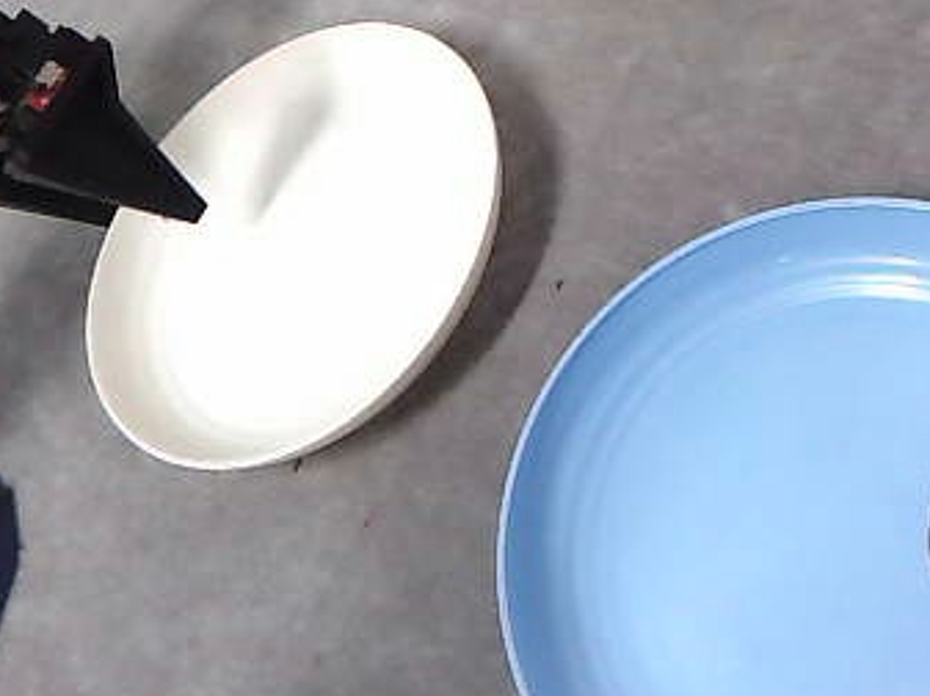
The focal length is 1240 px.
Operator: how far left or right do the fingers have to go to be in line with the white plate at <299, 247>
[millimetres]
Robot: left by 74 millimetres
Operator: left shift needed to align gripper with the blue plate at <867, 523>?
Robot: no
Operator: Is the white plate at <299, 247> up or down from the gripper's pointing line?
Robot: down
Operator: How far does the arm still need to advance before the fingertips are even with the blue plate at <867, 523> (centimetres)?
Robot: around 19.5 centimetres
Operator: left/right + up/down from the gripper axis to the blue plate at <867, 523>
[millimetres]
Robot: right by 111 millimetres, then down by 138 millimetres
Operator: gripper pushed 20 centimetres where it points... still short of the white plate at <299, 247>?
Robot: yes
